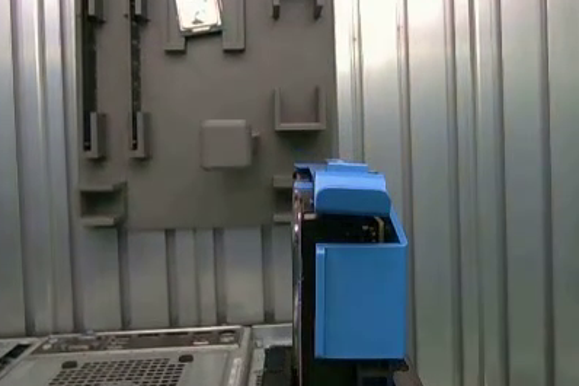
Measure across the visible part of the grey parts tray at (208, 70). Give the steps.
Actual span ≈ 20.3 cm
Edge pixels: (77, 96), (334, 91)
Span in the image = √((334 − 77)² + (96 − 91)²) = 257 px
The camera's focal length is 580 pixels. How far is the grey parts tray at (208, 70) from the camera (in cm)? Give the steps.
Depth = focal length × actual span ÷ span in the image = 580 × 20.3 ÷ 257 = 45.8 cm
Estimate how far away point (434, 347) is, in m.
0.489
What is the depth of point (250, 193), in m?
0.474
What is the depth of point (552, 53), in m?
0.487
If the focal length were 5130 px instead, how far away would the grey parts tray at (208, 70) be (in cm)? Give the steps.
Depth = focal length × actual span ÷ span in the image = 5130 × 20.3 ÷ 257 = 405.2 cm
